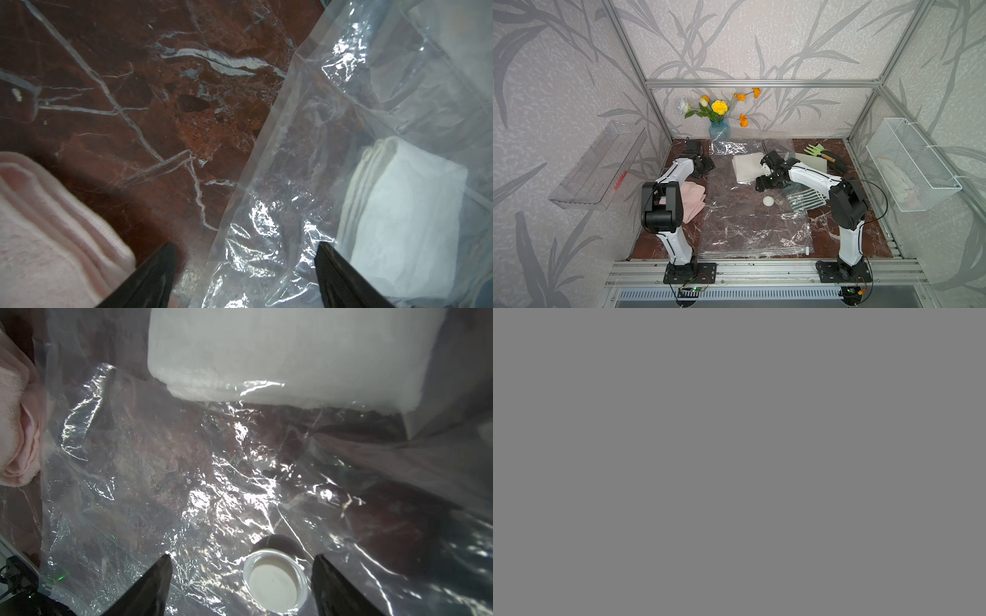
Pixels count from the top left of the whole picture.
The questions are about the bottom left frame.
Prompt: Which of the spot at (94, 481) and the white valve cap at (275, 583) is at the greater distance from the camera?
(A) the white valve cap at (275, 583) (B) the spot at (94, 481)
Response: B

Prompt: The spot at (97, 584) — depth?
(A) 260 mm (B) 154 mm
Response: A

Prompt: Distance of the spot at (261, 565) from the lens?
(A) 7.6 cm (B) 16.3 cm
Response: B

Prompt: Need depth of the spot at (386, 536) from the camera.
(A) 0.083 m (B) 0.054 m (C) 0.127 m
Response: C

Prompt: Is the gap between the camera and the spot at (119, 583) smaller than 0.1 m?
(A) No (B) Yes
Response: A

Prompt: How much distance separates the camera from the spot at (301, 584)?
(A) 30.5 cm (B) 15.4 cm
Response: B

